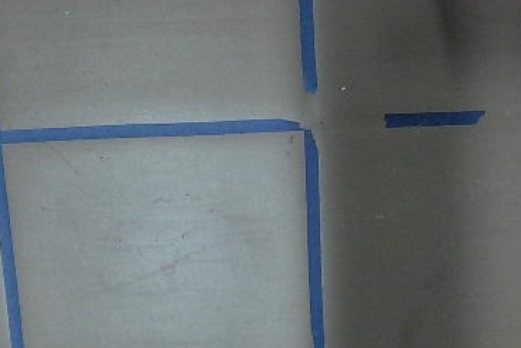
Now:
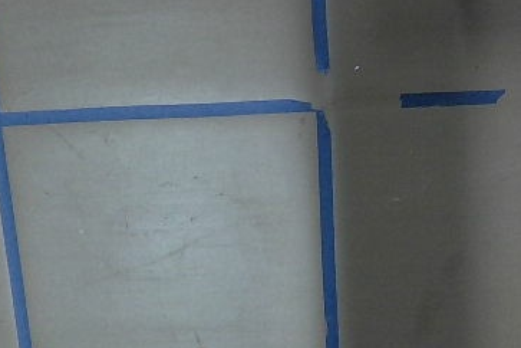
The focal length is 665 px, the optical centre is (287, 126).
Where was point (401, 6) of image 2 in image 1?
[385, 30]
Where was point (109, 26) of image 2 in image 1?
[106, 48]
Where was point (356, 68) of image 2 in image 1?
[343, 89]
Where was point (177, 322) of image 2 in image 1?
[168, 336]
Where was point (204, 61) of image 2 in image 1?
[197, 81]
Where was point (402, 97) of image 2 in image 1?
[387, 117]
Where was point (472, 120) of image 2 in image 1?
[454, 139]
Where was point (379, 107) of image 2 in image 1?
[365, 126]
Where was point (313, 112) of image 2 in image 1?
[301, 132]
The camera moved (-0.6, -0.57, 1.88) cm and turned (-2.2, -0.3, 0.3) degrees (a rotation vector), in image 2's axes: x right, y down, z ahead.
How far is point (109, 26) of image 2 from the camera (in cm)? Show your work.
Match in image 1: (106, 48)
Lens distortion: small
With the camera's turn undone = (106, 48) rotated by (2.2, 0.3, -0.3) degrees = (108, 23)
Shift in y = 23 - 26 = -3 px, too small to triangulate
Depth by eye ≈ 47.3 cm
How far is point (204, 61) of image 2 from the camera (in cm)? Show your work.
Match in image 1: (197, 81)
Lens distortion: small
With the camera's turn undone = (197, 81) rotated by (2.2, 0.3, -0.3) degrees = (200, 56)
Shift in y = 56 - 61 = -5 px, too small to triangulate
Depth by eye ≈ 47.7 cm
